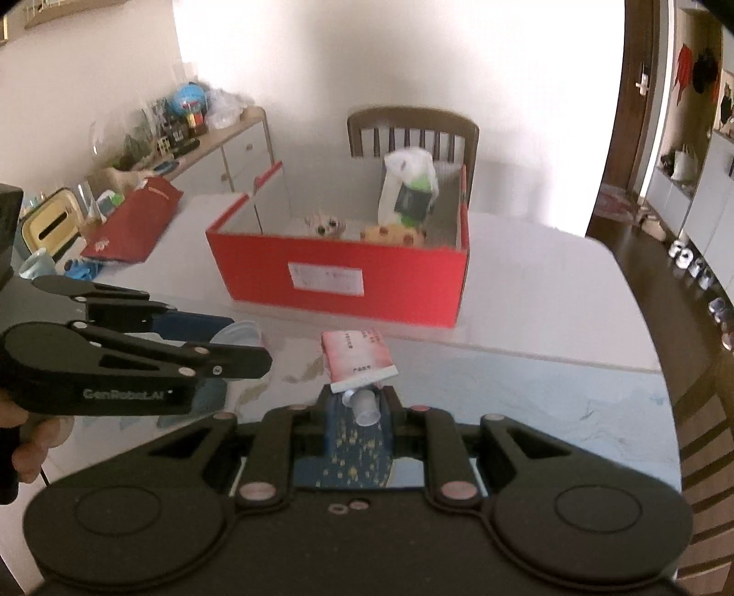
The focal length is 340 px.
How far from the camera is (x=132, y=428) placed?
0.29m

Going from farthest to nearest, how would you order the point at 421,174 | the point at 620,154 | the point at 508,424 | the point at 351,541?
the point at 620,154 > the point at 421,174 > the point at 508,424 > the point at 351,541

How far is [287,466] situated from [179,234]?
620mm

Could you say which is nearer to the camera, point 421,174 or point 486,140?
point 421,174

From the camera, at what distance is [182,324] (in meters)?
0.20

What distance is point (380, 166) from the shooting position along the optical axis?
0.45 meters

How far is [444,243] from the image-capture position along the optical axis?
18.66 inches

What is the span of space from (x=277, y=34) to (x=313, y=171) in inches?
34.77

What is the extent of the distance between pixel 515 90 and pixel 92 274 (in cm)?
125.0

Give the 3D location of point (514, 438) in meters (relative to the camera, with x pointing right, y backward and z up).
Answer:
(0.041, -0.080, -0.034)

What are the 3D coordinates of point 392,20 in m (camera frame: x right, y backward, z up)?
(0.100, -0.782, 0.925)

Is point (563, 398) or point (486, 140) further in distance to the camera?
point (486, 140)

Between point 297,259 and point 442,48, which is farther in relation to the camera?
point 442,48

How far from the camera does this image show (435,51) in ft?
2.73

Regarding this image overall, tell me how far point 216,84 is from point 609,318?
1453 mm

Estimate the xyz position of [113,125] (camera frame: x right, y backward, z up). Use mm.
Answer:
(-762, -727, 576)

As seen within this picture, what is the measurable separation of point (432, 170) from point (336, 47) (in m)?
0.89

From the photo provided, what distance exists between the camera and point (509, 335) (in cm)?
35.1

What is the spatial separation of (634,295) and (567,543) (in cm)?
202.9

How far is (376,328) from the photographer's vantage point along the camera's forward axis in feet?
1.22

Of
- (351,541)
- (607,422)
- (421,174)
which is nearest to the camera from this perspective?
(351,541)

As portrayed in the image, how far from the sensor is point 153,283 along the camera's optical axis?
0.47 m

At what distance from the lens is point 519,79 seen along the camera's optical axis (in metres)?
0.82
